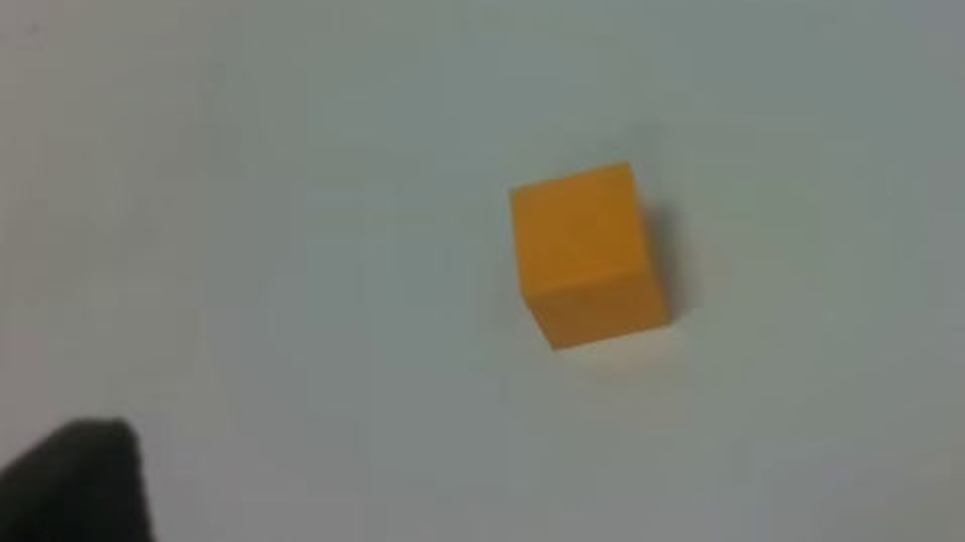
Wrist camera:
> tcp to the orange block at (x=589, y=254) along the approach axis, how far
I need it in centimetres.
18.9
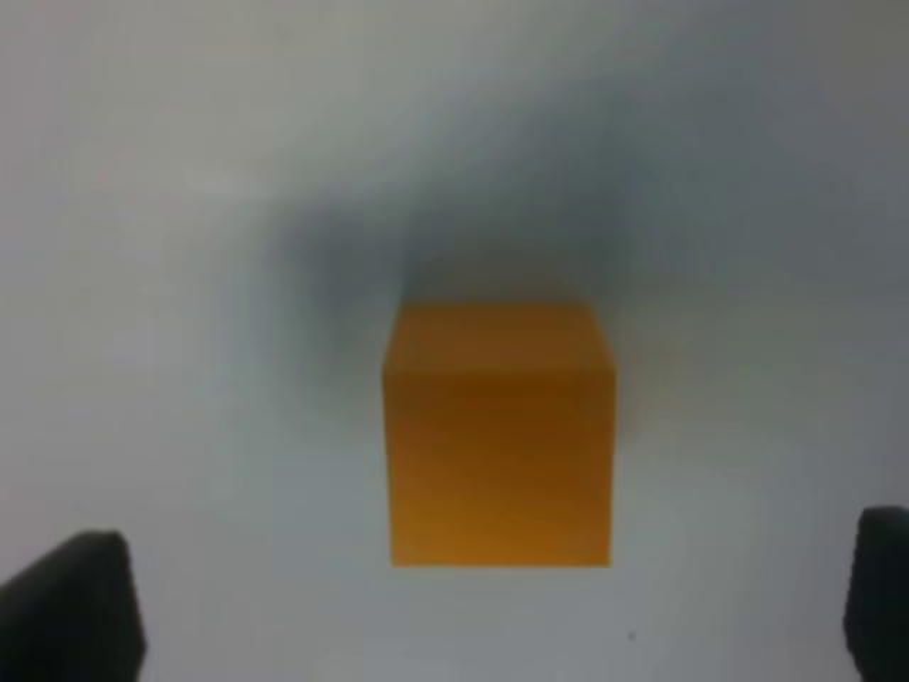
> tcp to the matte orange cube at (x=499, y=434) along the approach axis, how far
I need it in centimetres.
3.1
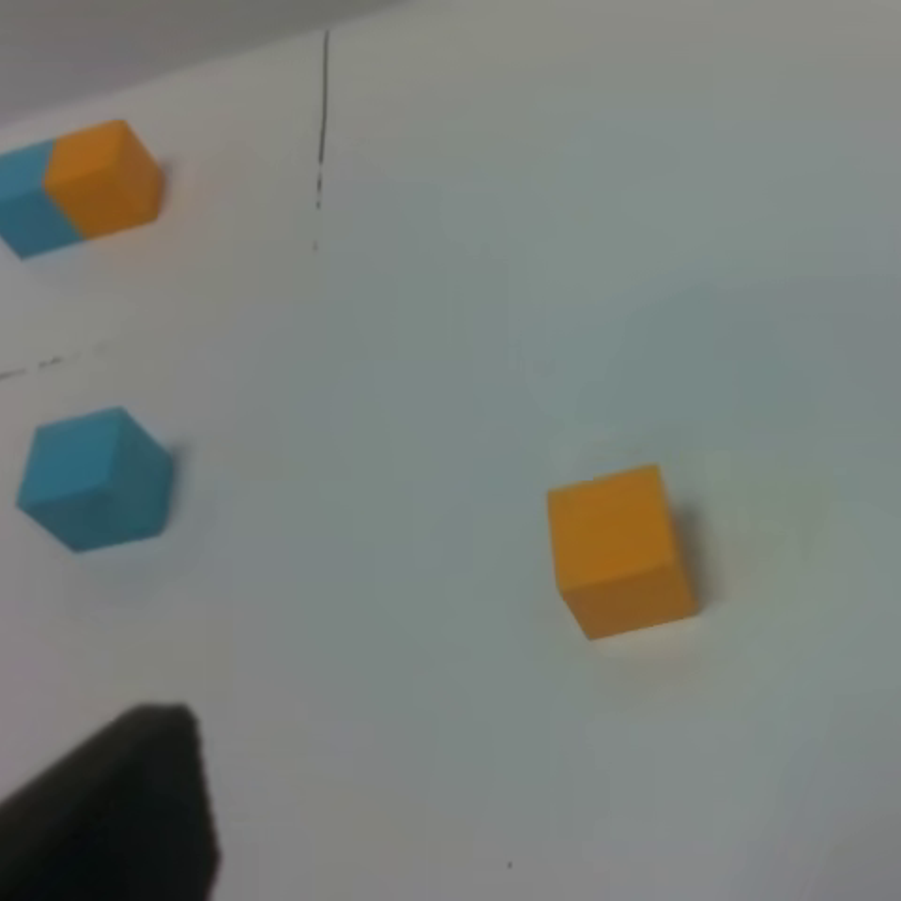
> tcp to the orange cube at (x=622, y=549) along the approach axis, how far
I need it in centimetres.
19.0
